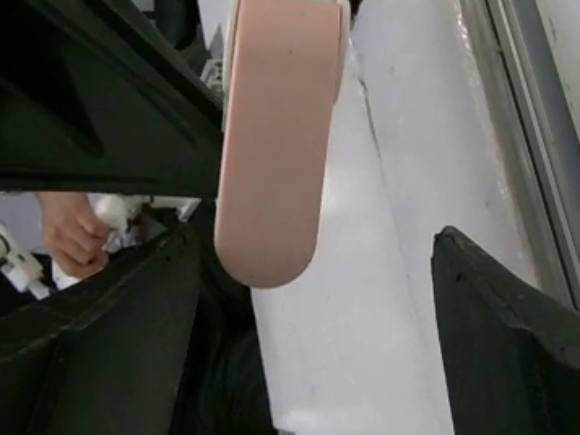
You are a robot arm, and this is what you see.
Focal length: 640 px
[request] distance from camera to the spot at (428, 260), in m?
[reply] It's roughly 0.443 metres from the lens.
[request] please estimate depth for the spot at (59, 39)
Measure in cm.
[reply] 15.4 centimetres or so.
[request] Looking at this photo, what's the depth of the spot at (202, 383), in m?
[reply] About 1.083 metres.
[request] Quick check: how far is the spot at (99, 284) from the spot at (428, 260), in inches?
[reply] It's about 14.1 inches.
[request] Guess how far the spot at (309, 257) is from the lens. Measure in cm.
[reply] Somewhere near 13.5 centimetres.
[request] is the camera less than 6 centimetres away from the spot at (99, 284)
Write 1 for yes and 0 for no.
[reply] 0
